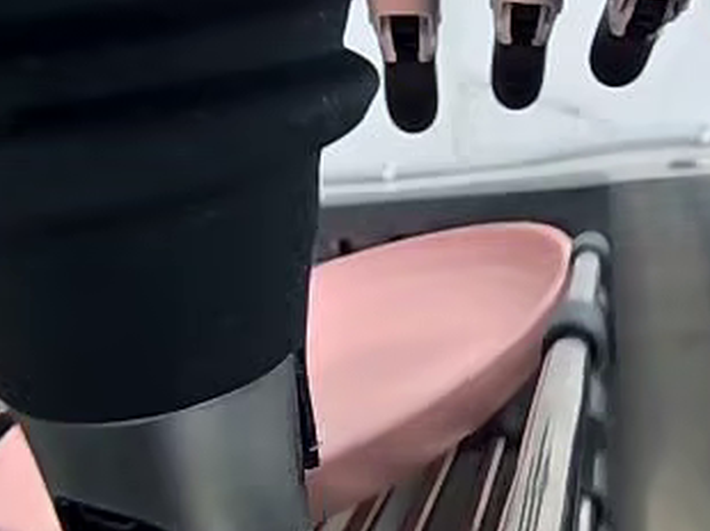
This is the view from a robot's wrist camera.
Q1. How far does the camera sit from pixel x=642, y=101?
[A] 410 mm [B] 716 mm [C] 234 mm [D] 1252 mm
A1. A

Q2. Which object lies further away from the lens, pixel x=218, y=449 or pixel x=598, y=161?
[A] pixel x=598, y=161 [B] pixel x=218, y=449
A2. A

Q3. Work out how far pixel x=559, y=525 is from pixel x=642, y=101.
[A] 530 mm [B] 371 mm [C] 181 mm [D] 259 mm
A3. B

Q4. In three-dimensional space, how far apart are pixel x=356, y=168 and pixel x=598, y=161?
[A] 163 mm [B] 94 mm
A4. A

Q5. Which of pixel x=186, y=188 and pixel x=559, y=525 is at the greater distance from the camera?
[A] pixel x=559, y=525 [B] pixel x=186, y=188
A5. A

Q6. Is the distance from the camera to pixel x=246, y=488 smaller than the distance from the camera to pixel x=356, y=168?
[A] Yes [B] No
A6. A

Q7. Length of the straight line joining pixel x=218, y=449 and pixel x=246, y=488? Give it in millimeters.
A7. 7 mm.

